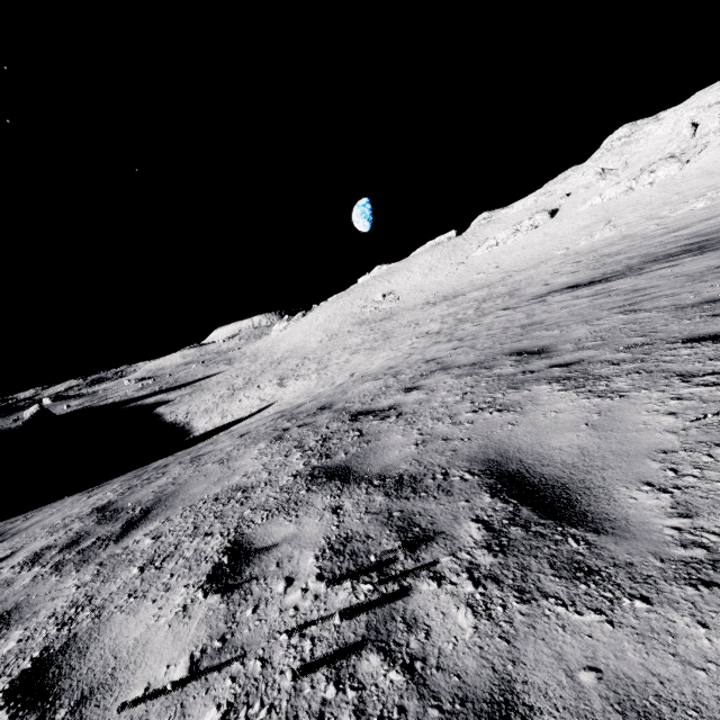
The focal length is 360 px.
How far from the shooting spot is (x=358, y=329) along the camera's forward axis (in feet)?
181

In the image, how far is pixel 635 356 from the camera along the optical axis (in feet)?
12.6

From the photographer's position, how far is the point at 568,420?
9.41 ft

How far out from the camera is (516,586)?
4.93 feet

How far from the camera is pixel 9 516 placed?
19.9 m

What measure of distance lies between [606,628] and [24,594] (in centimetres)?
428

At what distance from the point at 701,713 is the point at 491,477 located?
58.4 inches

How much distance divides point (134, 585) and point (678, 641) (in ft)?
10.0

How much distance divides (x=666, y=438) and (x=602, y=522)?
92 centimetres

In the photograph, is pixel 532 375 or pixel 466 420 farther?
pixel 532 375

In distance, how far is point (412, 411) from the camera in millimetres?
4574

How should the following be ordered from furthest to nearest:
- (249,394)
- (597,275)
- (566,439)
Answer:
(249,394) > (597,275) > (566,439)

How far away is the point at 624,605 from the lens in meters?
1.29

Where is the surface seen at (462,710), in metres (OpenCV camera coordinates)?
(0.32, 1.09, 1.12)

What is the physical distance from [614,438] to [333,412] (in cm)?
481

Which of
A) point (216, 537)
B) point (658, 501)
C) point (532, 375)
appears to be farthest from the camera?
point (532, 375)

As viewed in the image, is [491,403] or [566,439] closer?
[566,439]

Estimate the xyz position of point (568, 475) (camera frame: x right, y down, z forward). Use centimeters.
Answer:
(126, 69, 217)

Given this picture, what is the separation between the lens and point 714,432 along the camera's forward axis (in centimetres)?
209

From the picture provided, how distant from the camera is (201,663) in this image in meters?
1.62

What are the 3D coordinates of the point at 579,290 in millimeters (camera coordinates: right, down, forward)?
(8696, -2736, 14234)

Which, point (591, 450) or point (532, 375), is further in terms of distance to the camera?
point (532, 375)

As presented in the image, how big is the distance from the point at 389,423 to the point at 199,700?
314 cm
